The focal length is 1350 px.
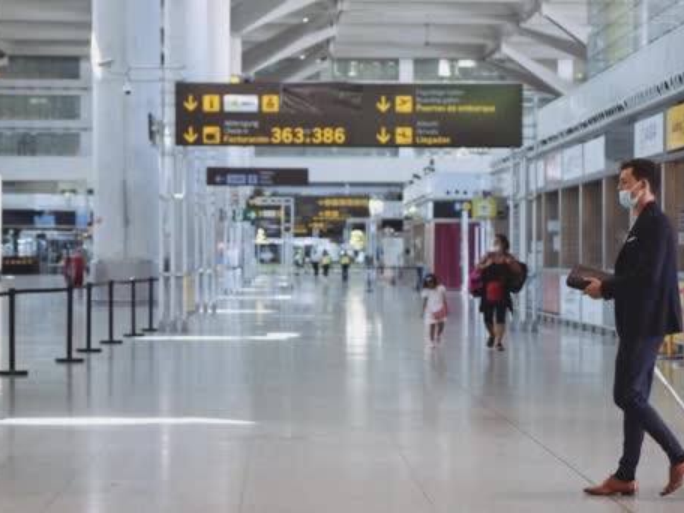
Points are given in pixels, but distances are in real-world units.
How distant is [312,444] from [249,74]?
67941mm

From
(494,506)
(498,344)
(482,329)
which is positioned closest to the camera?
(494,506)

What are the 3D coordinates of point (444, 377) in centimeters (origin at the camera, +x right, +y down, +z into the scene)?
(112, 132, 1477)

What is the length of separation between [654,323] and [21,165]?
74876mm

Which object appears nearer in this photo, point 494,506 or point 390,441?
point 494,506

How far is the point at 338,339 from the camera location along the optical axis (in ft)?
69.6

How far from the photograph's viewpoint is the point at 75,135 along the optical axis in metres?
80.0

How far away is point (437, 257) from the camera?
4984 centimetres

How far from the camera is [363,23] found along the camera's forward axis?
66.2 m

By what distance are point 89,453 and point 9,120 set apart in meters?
72.8

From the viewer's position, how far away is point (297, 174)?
123ft

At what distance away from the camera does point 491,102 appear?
83.2 feet

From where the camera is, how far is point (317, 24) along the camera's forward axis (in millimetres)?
65736

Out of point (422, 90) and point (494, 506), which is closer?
point (494, 506)

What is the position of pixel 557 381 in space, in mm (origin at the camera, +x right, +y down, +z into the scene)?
(2271, 1322, 14230)

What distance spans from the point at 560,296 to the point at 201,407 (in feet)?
50.8

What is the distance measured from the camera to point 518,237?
31.6 m

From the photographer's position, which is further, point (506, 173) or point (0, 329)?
point (506, 173)

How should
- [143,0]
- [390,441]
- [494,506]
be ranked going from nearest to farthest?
[494,506]
[390,441]
[143,0]

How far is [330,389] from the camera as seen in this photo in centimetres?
1337

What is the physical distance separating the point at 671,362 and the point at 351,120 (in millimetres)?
10157

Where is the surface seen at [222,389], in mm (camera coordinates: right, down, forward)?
(-1179, 1313, 13416)

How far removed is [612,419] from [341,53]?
6683 centimetres
